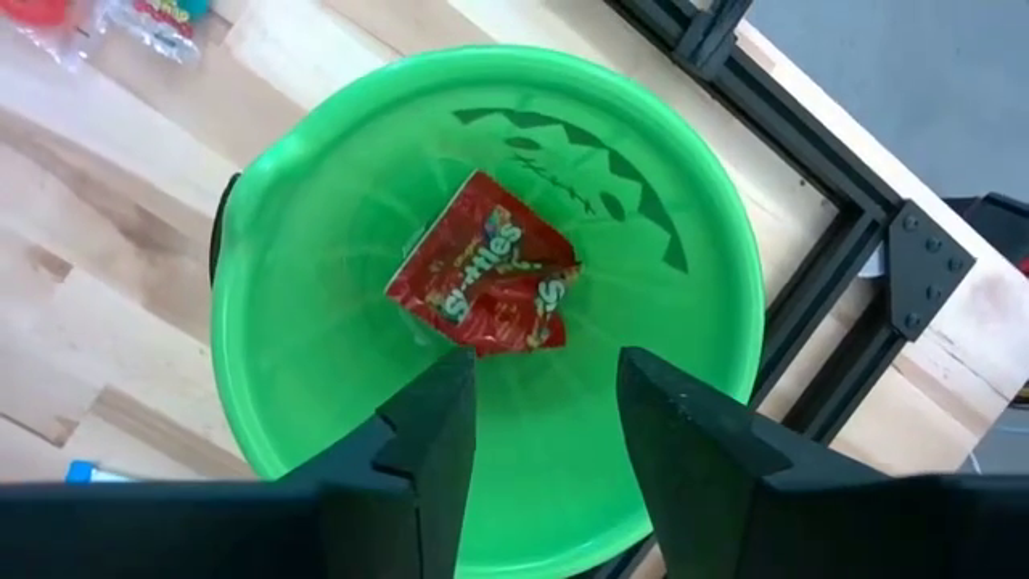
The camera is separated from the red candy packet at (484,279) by 26.6 cm.
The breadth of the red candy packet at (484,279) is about 8.5 cm.
